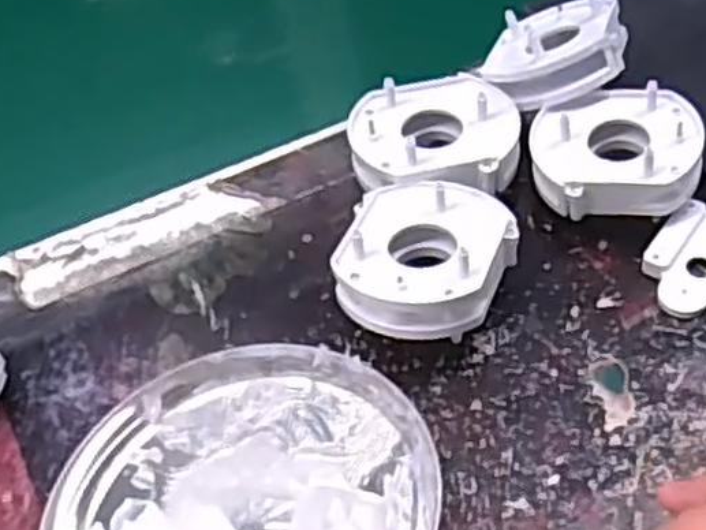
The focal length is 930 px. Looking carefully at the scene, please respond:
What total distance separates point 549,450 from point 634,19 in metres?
0.243

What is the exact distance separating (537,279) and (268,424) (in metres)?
0.120

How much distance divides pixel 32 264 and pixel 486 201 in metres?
0.196

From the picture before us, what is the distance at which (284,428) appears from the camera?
1.149 ft

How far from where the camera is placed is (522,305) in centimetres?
36.7

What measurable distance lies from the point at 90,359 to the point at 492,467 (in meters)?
0.164

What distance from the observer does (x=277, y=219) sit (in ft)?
1.380

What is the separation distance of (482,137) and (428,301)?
9.1cm

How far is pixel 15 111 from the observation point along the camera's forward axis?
1000 millimetres

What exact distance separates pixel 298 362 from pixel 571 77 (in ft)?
0.550

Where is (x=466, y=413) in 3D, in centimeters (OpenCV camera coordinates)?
(4.2, 5.5, 34.0)

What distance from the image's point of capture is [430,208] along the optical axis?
1.209 ft

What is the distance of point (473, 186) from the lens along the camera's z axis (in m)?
0.382

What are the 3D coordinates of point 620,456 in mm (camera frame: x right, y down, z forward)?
(95, 68, 315)

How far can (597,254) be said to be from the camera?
37.9 centimetres

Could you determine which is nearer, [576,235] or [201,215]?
[576,235]

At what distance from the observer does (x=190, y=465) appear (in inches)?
13.70

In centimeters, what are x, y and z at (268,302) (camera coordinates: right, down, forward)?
(-3.2, 1.6, 39.1)

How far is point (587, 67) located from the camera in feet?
1.284
